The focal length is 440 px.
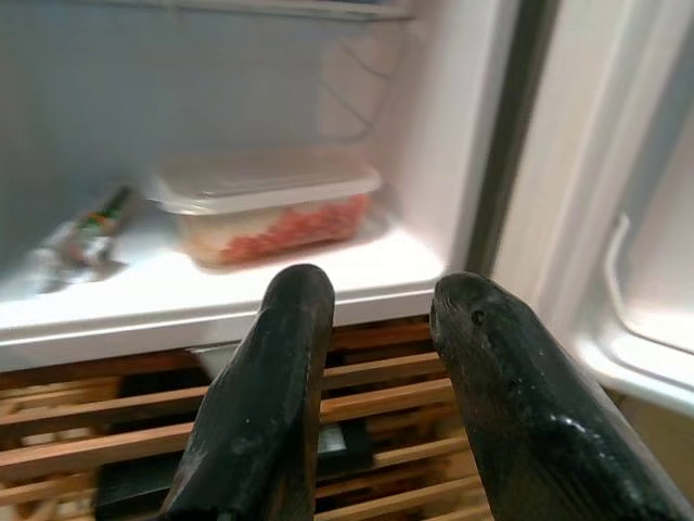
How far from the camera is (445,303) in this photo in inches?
3.55

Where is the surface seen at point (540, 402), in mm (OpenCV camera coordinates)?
(26, 20, 59)

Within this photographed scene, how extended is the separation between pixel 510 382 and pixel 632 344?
186 millimetres

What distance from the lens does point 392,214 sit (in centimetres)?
41.2

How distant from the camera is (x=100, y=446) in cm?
25.1

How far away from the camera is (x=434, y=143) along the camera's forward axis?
0.330 m

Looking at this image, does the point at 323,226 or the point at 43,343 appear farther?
the point at 323,226

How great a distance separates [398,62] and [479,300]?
33.2 cm

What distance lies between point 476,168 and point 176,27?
291 millimetres

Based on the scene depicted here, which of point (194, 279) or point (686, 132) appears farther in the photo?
point (194, 279)

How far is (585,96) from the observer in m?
0.188

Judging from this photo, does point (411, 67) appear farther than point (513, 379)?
Yes

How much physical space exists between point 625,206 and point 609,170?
0.029 m

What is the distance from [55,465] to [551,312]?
281 millimetres

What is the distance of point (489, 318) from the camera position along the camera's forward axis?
71 millimetres

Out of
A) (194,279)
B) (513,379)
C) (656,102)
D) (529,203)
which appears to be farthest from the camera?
(194,279)

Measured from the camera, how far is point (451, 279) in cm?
9.3

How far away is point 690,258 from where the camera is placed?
20.7 centimetres

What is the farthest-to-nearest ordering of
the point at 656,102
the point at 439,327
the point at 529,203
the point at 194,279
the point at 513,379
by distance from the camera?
the point at 194,279 → the point at 529,203 → the point at 656,102 → the point at 439,327 → the point at 513,379

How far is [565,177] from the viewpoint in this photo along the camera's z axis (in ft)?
0.651

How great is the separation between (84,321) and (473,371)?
0.281m

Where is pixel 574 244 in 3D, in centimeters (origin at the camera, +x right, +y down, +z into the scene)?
(10.0, -0.5, 19.2)

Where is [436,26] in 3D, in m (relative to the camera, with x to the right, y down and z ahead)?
(0.062, -0.158, 0.302)
